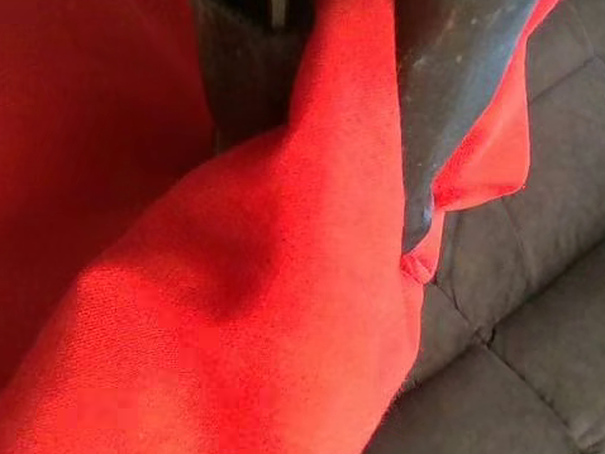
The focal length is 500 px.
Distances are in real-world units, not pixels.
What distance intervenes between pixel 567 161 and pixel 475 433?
0.357 metres

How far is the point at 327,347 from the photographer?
0.057 m

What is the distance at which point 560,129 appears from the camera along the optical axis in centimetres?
65.5

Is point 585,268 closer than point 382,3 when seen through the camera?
No

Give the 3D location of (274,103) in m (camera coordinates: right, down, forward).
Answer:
(-0.004, -0.015, 0.061)

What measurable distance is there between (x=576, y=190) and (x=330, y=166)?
26.45 inches

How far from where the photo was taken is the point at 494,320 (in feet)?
1.980

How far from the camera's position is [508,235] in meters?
0.621

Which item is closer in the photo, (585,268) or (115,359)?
(115,359)

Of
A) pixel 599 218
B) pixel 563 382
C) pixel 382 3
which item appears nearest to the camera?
pixel 382 3

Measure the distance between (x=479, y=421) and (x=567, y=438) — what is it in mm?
98

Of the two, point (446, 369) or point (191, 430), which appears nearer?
point (191, 430)

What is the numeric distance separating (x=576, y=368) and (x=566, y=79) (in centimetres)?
38.0

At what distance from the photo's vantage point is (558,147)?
64.7 cm

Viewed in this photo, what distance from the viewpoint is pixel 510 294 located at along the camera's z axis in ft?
1.998

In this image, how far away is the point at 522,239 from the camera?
2.035 feet

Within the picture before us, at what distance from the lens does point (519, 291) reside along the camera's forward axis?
61.0 centimetres

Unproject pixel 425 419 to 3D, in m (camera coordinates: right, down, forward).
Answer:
(0.132, 0.206, 0.530)

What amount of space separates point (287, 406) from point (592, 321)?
609mm

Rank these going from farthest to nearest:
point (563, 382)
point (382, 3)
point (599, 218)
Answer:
point (599, 218)
point (563, 382)
point (382, 3)

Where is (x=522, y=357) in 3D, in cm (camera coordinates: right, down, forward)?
(24.9, 14.9, 57.0)

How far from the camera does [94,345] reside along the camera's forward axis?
53 millimetres

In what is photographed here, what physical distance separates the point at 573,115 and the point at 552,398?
35.9cm
